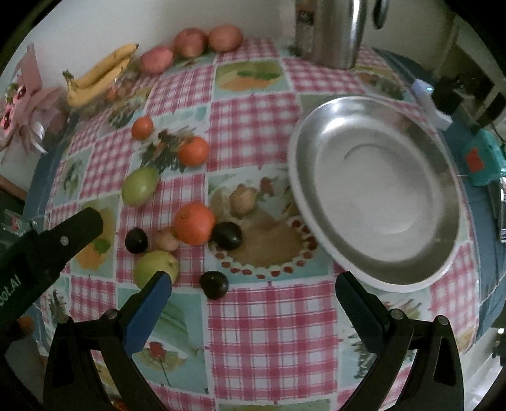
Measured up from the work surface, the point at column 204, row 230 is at 3 cm.
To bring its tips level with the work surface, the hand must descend 5 cm.
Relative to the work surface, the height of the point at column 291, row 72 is 0 cm.
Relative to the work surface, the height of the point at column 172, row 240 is 2 cm.
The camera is 18 cm above the work surface.
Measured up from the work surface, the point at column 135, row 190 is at 3 cm.
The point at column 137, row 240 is 2 cm above the work surface.
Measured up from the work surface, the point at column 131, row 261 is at 0 cm.
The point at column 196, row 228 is 3 cm above the work surface.
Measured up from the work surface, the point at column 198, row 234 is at 3 cm.
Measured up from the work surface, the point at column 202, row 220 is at 3 cm.
